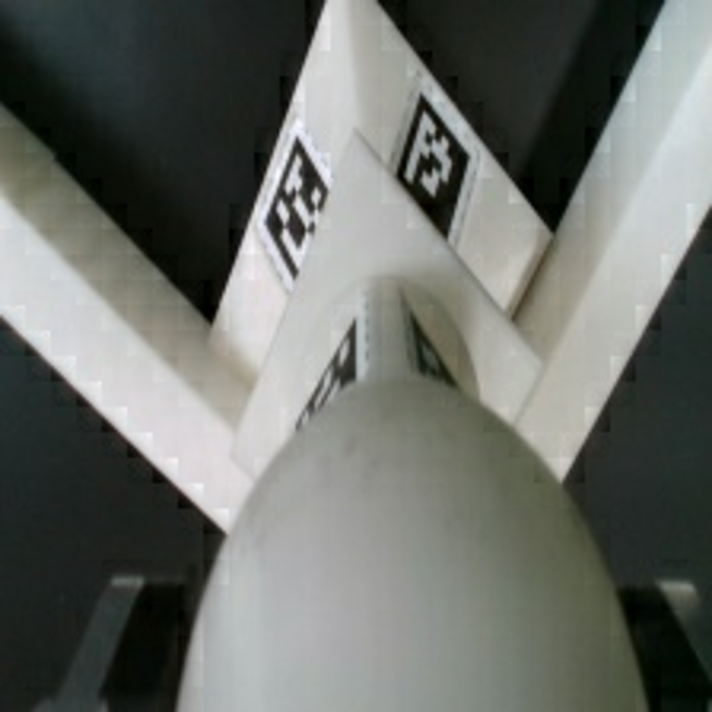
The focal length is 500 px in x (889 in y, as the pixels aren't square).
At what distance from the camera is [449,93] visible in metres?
0.169

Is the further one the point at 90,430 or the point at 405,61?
the point at 90,430

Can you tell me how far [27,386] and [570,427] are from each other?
0.195m

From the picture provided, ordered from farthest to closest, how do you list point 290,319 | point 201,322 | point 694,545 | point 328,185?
point 694,545 → point 201,322 → point 328,185 → point 290,319

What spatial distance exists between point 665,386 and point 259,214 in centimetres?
15.8

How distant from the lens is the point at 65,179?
0.556 feet

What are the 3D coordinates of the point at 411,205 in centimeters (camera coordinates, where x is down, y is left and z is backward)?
(-1.9, -1.2, -11.6)

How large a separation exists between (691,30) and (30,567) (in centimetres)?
26.0

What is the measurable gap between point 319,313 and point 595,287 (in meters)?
0.087

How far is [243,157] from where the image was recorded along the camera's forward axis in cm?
17.3

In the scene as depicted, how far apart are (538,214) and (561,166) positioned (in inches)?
0.45

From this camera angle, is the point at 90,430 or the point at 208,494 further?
the point at 90,430

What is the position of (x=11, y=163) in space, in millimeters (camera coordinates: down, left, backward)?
(-32, 107, -154)

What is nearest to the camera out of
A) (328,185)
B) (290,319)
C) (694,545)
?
(290,319)

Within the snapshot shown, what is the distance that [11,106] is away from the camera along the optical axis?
168 mm

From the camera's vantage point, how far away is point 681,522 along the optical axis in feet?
0.682

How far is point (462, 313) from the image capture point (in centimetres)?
12.1

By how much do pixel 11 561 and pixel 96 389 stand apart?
90 mm

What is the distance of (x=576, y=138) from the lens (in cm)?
17.3

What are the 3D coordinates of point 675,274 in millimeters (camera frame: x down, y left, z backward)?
(-16, -115, -185)

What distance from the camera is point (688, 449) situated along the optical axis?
0.201 meters

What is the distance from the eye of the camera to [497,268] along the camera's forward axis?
6.55 inches
